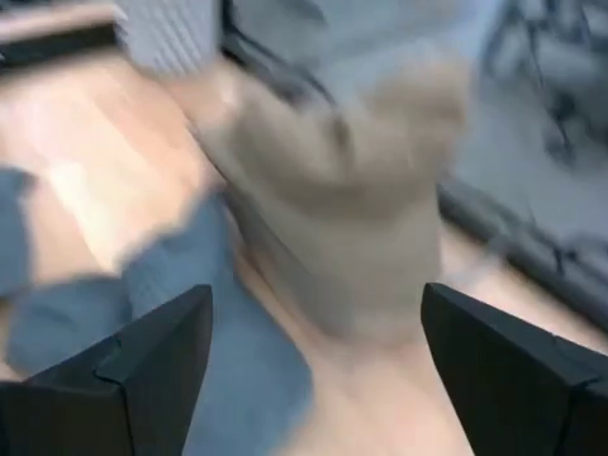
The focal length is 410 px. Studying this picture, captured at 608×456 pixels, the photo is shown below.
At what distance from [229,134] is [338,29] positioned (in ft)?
8.890

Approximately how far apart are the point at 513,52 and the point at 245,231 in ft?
9.911

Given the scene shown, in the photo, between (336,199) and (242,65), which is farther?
(242,65)

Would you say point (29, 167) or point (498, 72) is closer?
point (29, 167)

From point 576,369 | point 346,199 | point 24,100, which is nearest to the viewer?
point 576,369

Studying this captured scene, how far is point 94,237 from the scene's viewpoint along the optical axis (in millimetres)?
355

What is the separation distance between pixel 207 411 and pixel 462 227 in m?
0.304

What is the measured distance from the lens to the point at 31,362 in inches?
10.55

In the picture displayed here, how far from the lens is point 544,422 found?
0.066m

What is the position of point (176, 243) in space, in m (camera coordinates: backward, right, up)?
(-0.293, -0.094, -0.012)

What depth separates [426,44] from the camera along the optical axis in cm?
266.9

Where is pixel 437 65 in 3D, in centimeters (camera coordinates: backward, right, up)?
(-28.2, 9.0, 11.0)

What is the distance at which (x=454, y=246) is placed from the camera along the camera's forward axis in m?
0.402

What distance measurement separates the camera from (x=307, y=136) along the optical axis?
25.0 cm

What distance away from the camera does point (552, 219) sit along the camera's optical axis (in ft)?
5.736

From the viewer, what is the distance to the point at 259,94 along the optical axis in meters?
0.282

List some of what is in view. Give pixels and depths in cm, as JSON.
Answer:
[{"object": "tan hat", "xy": [362, 204], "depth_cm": 27.1}, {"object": "blue-grey cap", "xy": [237, 354], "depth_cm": 26.1}]

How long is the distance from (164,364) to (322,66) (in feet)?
8.101
